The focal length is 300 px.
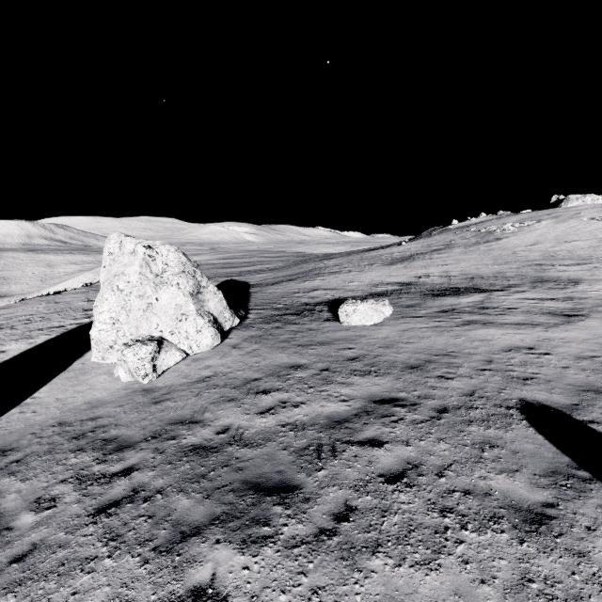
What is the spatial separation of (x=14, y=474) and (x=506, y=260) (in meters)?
37.3

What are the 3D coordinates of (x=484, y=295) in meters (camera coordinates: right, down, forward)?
(11.80, -0.33, 19.31)

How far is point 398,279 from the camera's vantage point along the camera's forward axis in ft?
88.0

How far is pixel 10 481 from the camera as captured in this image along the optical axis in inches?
301

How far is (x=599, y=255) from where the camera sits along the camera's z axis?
2838cm

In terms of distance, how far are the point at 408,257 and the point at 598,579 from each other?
3764 cm

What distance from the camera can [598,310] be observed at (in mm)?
14961

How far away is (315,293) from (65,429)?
18.8m

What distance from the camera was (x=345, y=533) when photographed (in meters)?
4.83

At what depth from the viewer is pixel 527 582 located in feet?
13.2

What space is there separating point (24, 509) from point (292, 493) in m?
6.08

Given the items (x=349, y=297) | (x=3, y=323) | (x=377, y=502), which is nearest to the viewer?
(x=377, y=502)

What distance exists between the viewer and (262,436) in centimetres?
769

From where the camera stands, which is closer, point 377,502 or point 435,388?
point 377,502

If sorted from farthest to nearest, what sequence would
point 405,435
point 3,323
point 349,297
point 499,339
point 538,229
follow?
1. point 538,229
2. point 3,323
3. point 349,297
4. point 499,339
5. point 405,435

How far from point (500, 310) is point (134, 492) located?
17518 millimetres

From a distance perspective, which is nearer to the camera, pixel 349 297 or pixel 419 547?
pixel 419 547

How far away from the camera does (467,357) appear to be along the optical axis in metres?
10.9

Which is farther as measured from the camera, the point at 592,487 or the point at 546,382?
the point at 546,382

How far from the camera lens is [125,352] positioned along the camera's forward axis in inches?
470

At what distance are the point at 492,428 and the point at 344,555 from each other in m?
4.71

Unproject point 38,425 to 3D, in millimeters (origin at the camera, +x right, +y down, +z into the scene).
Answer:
(-9096, 4312, 10414)

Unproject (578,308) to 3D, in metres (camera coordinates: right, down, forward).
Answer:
(14.26, 0.41, 15.44)
